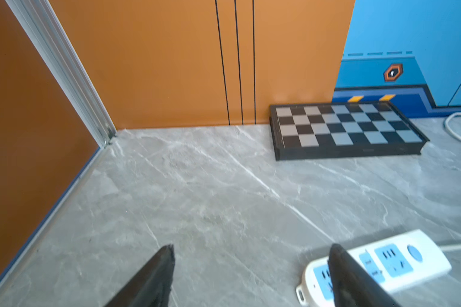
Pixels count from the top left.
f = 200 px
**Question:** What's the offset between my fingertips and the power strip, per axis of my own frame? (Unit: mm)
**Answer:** right by 198 millimetres, then down by 162 millimetres, then forward by 108 millimetres

